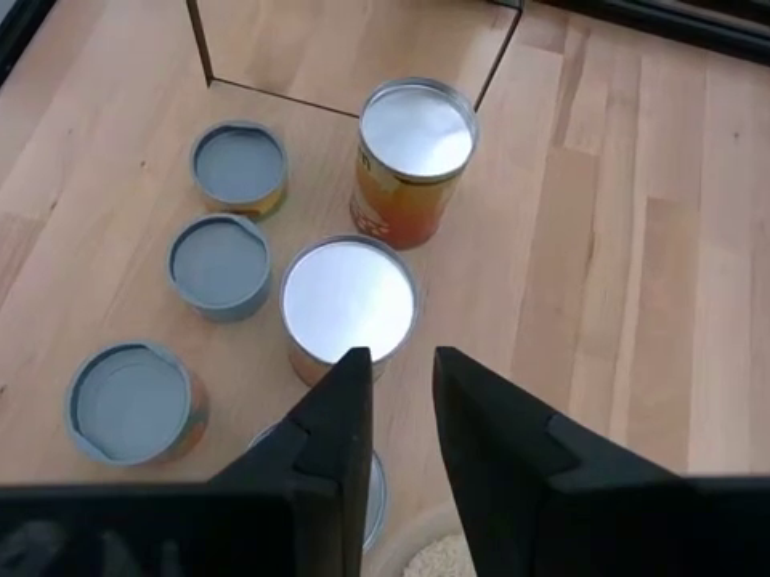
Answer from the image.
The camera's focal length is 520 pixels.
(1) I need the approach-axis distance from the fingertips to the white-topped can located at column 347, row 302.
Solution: 5.5 in
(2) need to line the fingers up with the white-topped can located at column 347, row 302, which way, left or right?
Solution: left
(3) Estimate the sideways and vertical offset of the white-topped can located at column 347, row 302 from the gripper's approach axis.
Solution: left 0.8 in / down 1.6 in
